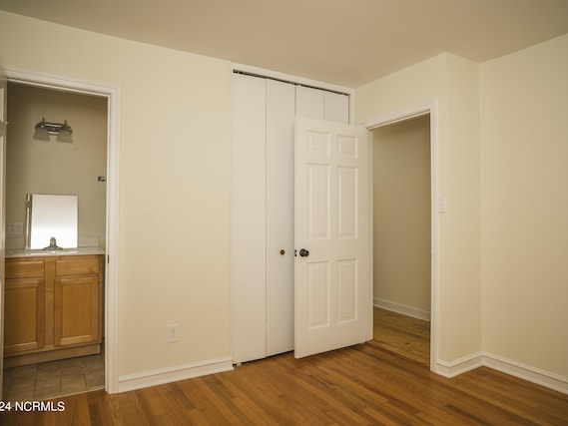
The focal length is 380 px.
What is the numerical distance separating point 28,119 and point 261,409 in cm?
345

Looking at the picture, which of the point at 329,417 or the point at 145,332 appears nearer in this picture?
the point at 329,417

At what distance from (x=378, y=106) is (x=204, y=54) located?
164 cm

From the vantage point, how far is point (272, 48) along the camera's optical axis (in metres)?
2.92

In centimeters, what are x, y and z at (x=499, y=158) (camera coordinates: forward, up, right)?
(305, 45, 178)

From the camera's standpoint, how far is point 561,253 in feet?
8.75

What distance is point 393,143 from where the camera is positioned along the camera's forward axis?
4949 mm

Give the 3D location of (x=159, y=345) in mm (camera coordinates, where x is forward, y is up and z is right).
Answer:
(2860, -998, -936)

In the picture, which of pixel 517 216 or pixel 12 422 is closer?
pixel 12 422

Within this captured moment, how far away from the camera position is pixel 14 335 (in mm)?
3174

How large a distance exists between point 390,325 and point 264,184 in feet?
7.52

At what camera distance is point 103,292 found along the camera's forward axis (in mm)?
3674

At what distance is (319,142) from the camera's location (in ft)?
11.2

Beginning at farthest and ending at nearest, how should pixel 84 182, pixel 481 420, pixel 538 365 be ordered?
pixel 84 182
pixel 538 365
pixel 481 420

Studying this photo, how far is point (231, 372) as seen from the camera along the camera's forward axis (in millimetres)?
3039

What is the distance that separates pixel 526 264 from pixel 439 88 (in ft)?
5.08

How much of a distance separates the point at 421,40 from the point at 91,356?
388 cm

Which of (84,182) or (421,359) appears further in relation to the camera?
(84,182)

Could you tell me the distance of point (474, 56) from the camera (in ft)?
9.95

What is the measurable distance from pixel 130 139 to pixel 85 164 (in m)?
1.54

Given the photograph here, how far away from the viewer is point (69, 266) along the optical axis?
338cm

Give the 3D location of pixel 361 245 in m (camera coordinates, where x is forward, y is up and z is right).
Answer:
(3.63, -0.32, 0.76)

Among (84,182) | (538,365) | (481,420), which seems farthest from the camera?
(84,182)
